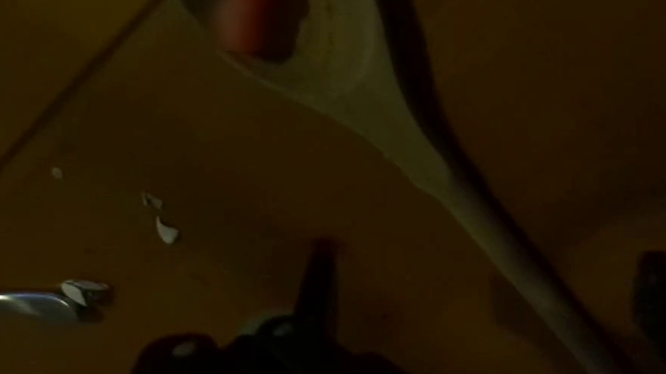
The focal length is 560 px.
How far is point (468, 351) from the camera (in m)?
0.237
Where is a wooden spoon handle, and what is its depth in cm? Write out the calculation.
Position in the image: (534, 282)
Opposite edges: (527, 301), (554, 277)
Span in pixels = √((554 − 527)² + (301 − 277)²) = 36 px
Actual span ≈ 1.4 cm
Distance = focal length × actual span / span in pixels = 560 × 1.4 / 36 = 21.8 cm
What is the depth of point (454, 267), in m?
0.216
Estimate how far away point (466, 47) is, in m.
0.174
